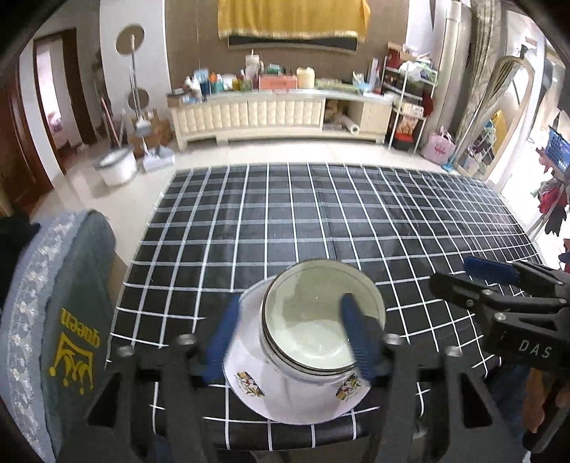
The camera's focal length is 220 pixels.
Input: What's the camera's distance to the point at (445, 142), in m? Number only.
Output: 1.398
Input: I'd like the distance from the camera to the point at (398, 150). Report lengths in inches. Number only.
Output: 64.6
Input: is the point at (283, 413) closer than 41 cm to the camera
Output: Yep
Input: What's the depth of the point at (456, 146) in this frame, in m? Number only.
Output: 1.457
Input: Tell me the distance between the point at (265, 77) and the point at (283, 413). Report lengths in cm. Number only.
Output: 163.6
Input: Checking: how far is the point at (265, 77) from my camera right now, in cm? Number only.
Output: 118.1
